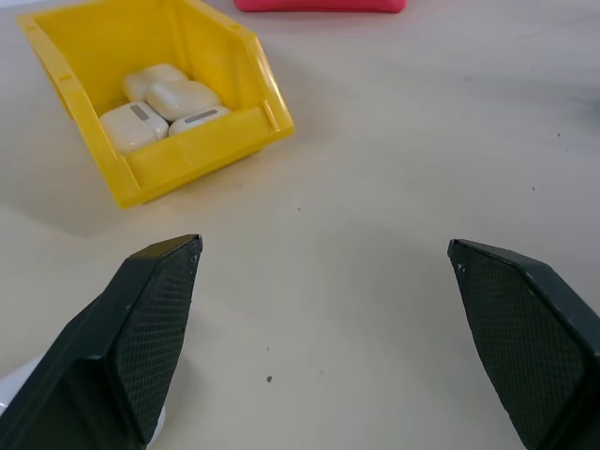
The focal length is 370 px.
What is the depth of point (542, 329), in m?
0.065
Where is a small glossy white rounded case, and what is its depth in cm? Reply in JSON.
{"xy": [175, 100], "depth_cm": 28.1}
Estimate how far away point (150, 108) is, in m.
0.286
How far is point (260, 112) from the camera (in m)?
0.249
